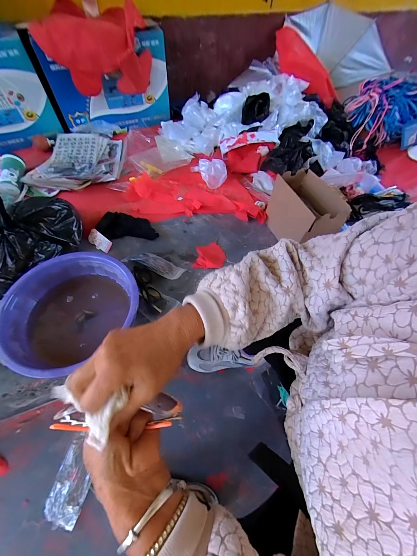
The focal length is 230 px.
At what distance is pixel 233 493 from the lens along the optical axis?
55.1 centimetres

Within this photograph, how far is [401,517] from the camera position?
13.8 cm

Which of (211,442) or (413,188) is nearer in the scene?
(211,442)

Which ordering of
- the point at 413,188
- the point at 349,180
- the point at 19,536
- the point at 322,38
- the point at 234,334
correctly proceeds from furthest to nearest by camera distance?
the point at 322,38
the point at 413,188
the point at 349,180
the point at 19,536
the point at 234,334

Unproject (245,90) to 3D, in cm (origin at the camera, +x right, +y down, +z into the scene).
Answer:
(16.7, -85.0, 103.4)

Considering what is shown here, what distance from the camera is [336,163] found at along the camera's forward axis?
0.901 metres

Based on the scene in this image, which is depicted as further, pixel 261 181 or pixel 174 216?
pixel 261 181

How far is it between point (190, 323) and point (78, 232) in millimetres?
600

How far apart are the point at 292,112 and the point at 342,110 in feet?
0.893

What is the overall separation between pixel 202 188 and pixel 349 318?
763mm

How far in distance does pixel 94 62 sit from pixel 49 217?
24.89 inches

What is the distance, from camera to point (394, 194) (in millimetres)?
726

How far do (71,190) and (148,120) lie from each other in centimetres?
52.8

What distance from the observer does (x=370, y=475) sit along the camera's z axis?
160 millimetres

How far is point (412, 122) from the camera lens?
3.419 feet

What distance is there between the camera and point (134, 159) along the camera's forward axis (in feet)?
2.919

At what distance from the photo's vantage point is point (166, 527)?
190mm

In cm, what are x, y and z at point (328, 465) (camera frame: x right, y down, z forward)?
(10.1, 15.8, 19.3)

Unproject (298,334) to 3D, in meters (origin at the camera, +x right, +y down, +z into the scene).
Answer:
(0.139, 0.087, 0.353)

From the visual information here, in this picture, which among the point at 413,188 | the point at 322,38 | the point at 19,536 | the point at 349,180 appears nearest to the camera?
the point at 19,536

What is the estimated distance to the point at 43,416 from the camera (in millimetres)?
642

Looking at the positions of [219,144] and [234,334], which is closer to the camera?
[234,334]

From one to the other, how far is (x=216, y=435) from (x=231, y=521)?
1.550 ft
